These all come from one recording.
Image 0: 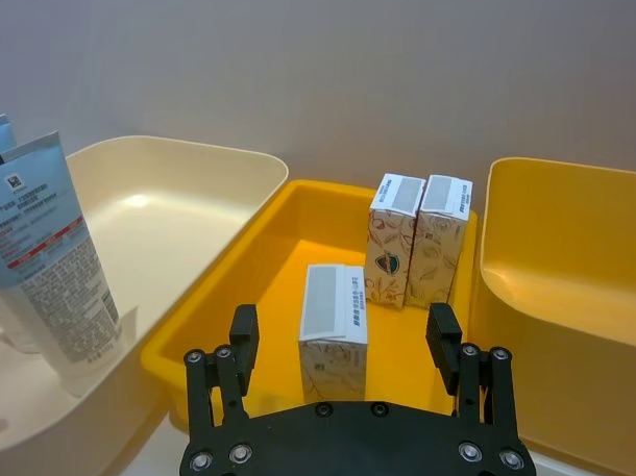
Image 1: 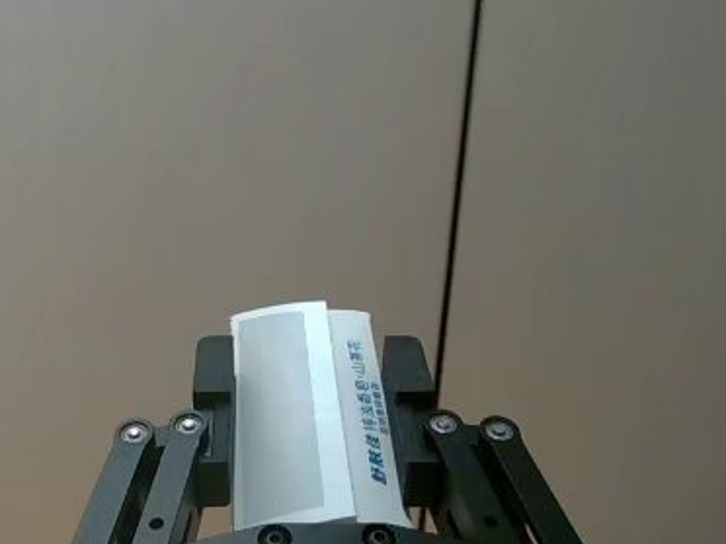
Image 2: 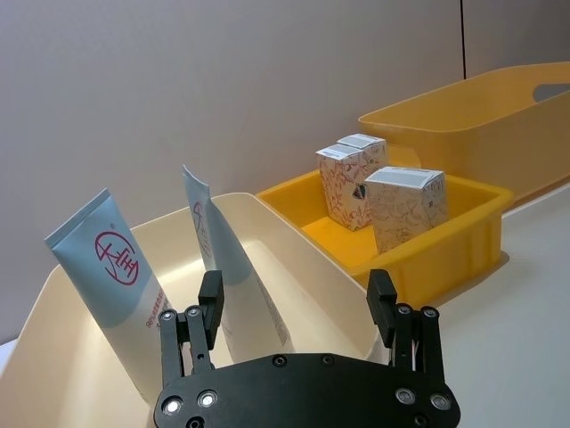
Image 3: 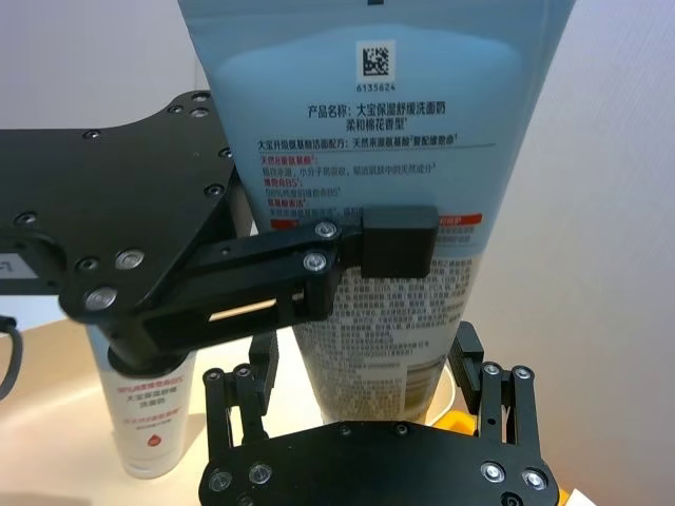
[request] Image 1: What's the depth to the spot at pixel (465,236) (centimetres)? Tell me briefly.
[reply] About 35.7 centimetres from the camera.
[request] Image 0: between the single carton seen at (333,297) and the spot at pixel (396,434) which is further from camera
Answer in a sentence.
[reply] I'd go with the single carton seen at (333,297).
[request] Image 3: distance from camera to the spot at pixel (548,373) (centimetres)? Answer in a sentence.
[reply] The camera is 31.7 centimetres from the spot at pixel (548,373).
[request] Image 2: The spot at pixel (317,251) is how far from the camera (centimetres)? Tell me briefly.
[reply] Approximately 29.0 centimetres.
